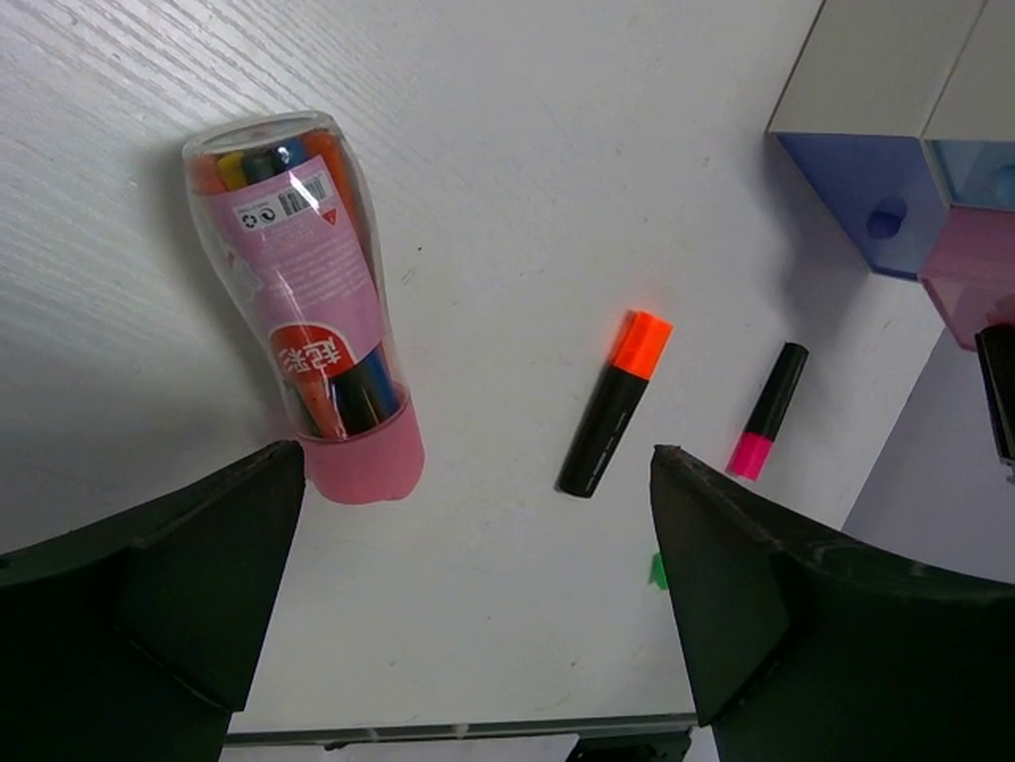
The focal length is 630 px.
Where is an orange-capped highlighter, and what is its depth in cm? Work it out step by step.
Pixel: (622, 384)
Edge pixels: (571, 493), (654, 316)
Apparent size = sqrt((654 - 571)^2 + (493 - 316)^2) = 195 px
Actual size ≈ 10.3 cm
Depth = focal length * actual size / apparent size = 630 * 10.3 / 195 = 33.3 cm
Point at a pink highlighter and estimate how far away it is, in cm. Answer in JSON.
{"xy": [755, 443], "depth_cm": 45.3}
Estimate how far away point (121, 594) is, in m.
0.08
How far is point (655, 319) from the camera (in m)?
0.33
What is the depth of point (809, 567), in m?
0.07
